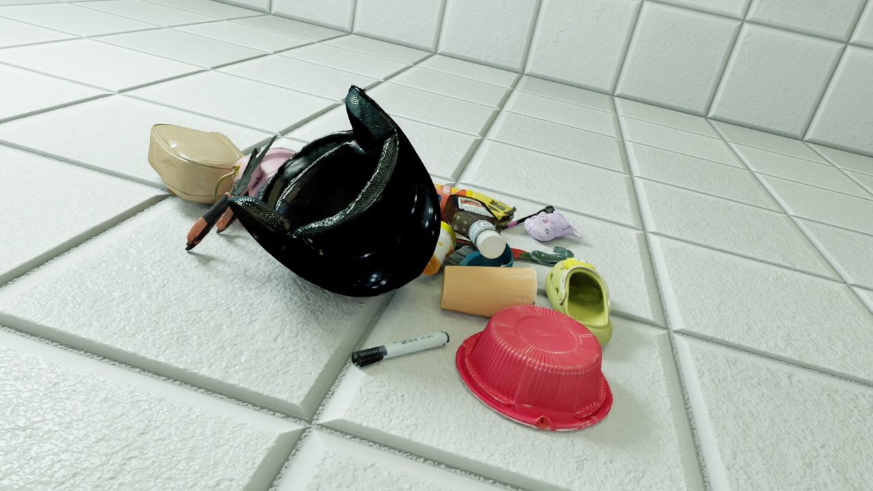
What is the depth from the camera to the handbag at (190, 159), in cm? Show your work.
Edges: (147, 154), (244, 154)
Physical size across the line of sight ~ 15.7 cm
Apparent size = 244 - 147 = 97 px
Focal length ~ 630 px
Distance from the camera = focal length * physical size / apparent size = 630 * 15.7 / 97 = 102.0 cm
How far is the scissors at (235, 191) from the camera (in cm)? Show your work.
Edges: (277, 136), (186, 250)
Physical size across the line of sight ~ 19.5 cm
Apparent size = sqrt((277 - 186)**2 + (250 - 136)**2) = 146 px
Distance from the camera = focal length * physical size / apparent size = 630 * 19.5 / 146 = 84.1 cm
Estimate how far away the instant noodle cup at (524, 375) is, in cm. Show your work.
Edges: (455, 363), (602, 363)
Physical size across the line of sight ~ 17.4 cm
Apparent size = 602 - 455 = 147 px
Distance from the camera = focal length * physical size / apparent size = 630 * 17.4 / 147 = 74.6 cm
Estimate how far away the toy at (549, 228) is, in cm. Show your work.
Edges: (523, 222), (582, 236)
Physical size across the line of sight ~ 11.0 cm
Apparent size = sqrt((582 - 523)**2 + (236 - 222)**2) = 61 px
Distance from the camera = focal length * physical size / apparent size = 630 * 11.0 / 61 = 113.6 cm
